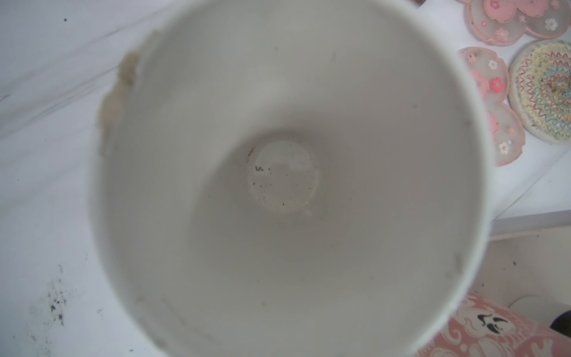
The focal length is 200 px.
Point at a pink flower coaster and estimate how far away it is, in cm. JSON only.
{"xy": [488, 67], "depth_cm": 21.2}
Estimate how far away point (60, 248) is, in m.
0.180
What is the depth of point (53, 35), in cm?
19.7
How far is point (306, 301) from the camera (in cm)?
7.3
